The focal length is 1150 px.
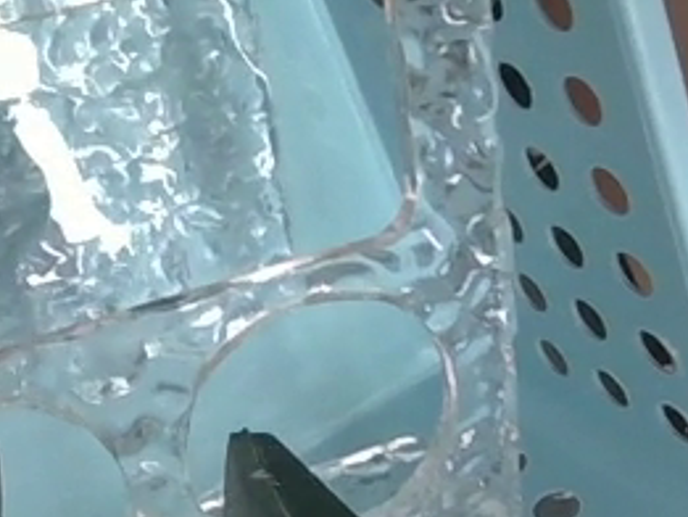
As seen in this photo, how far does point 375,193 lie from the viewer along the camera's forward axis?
9.18 inches

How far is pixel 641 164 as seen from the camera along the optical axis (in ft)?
0.54

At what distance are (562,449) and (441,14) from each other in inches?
4.19

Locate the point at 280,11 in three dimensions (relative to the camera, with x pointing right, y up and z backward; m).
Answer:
(-0.012, 0.045, -0.214)

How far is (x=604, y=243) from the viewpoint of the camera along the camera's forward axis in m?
0.18

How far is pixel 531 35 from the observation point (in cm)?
16.9

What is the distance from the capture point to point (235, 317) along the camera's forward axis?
0.14m

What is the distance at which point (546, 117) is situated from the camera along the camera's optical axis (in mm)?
178

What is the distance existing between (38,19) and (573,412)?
0.437ft

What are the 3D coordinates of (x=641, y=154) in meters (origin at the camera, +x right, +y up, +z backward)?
(0.039, 0.014, -0.164)

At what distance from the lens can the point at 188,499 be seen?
142 mm

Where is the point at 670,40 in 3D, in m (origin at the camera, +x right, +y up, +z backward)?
(0.040, 0.027, -0.156)

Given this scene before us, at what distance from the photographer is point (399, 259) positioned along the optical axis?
0.14 meters

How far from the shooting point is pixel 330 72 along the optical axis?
22.2 cm
